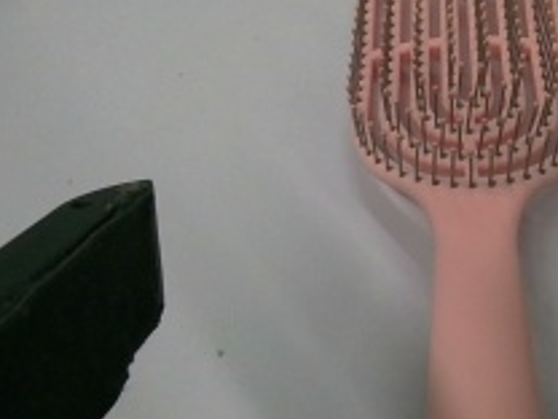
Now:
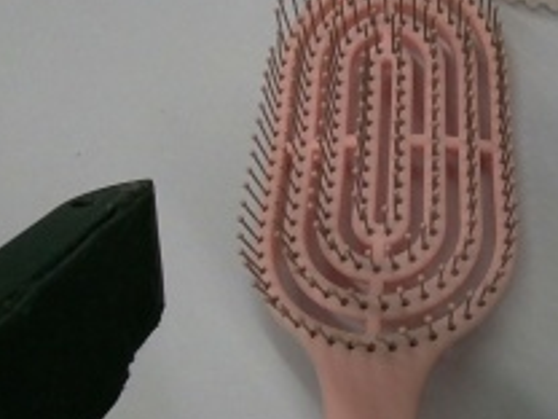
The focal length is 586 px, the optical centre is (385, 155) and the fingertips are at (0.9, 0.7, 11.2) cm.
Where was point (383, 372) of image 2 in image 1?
[487, 201]
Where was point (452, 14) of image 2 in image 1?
out of view
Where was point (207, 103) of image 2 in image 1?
[299, 29]
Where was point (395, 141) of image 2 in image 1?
[474, 41]
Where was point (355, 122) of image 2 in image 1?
[436, 28]
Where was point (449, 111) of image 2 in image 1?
[520, 18]
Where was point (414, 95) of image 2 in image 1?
[488, 7]
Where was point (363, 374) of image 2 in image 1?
[469, 205]
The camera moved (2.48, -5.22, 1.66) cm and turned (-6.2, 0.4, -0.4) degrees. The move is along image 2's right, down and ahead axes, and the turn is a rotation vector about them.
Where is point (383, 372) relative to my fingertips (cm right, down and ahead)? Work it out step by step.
Same point in image 1: (487, 201)
Lens distortion: small
With the camera's turn undone = (487, 201) rotated by (6.2, -0.4, 0.4) degrees = (482, 138)
Parallax in y = 138 - 372 = -234 px
Pixels from centre = 138 - 155 = -17 px
Depth = (focal length * move down - pixels from centre * move ahead) / parallax = (586 * (-5.22) - (-17) * 1.66) / (-234) = (-3058.92 - (-28.22)) / (-234) = -3030.7 / (-234) = 13.0 cm
Right of the camera = (x - centre x) * depth / focal length = (383 - 385) * 13.0 / 586 = 0.0 cm
Down from the camera = (y - centre y) * depth / focal length = (372 - 155) * 13.0 / 586 = 4.8 cm
Offset = (right, down, depth) - fingertips = (0.0, 4.8, 13.0) - (0.9, 0.7, 11.2) = (-0.9, 4.1, 1.8) cm
Between the fingers? no
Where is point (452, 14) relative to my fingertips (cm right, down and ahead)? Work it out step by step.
Same point in image 1: out of view, so can't triangulate
Depth ~ 17.9 cm
Right of the camera = (x - centre x) * depth / focal length = (452 - 385) * 17.9 / 586 = 2.0 cm
Down from the camera = (y - centre y) * depth / focal length = (14 - 155) * 17.9 / 586 = -4.3 cm
Offset = (right, down, depth) - fingertips = (2.0, -4.3, 17.9) - (0.9, 0.7, 11.2) = (1.1, -5.0, 6.7) cm
Between the fingers? no
